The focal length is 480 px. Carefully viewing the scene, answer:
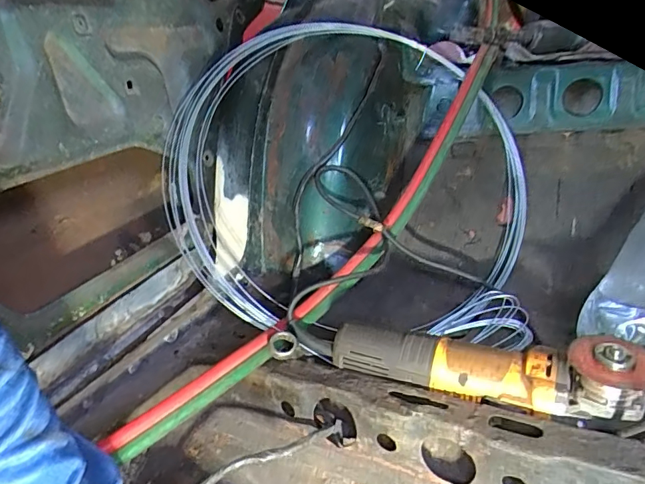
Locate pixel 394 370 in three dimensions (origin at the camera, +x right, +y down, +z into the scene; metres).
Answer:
(0.068, 0.121, 0.453)

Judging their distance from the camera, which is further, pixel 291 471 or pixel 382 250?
pixel 382 250

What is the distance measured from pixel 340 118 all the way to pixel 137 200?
0.330 meters

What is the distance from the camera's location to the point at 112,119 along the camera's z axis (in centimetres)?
54.3

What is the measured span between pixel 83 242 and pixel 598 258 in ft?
2.137

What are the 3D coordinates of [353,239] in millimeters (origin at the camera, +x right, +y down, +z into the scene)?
(43, -4, 664)

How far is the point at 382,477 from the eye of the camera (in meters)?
0.442

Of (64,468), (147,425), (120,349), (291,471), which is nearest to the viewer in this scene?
(64,468)

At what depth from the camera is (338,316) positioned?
686 mm

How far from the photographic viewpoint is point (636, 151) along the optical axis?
623 mm

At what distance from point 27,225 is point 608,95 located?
29.65 inches

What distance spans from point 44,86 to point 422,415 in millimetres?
465

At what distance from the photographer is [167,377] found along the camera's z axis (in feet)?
1.722

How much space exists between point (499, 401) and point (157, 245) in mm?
446

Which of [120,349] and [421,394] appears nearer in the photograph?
[421,394]

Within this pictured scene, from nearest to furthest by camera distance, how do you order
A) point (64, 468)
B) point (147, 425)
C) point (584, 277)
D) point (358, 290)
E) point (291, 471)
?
point (64, 468), point (147, 425), point (291, 471), point (584, 277), point (358, 290)

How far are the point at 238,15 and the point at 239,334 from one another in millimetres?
542

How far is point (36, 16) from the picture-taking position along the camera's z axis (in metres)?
0.454

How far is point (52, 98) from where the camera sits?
47.5 cm

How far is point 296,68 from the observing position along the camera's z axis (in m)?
0.743

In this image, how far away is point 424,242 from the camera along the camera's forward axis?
2.332ft

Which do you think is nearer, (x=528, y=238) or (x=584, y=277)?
(x=584, y=277)

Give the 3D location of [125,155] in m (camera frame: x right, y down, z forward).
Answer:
(-0.277, -0.122, 0.675)
